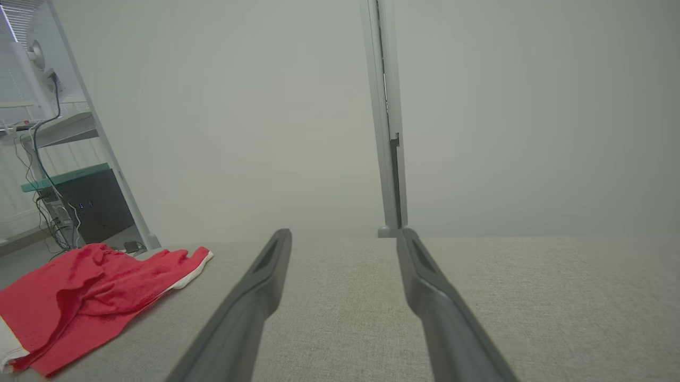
The depth of pixel x=139, y=321 is thirty-two centimetres.
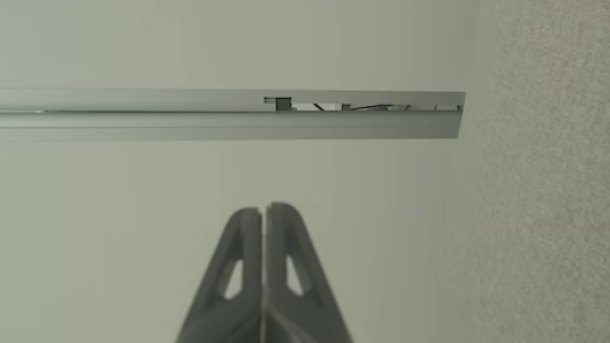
The depth of pixel x=454, y=152 is seventy-six centimetres.
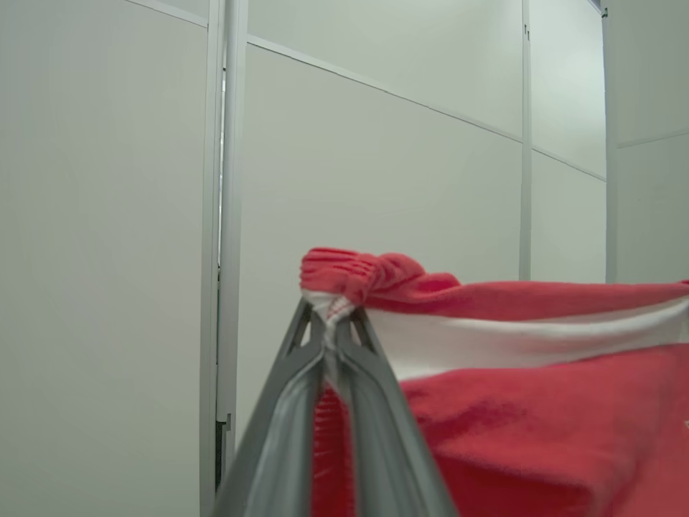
The depth of pixel x=108, y=126 is fifty-four centimetres.
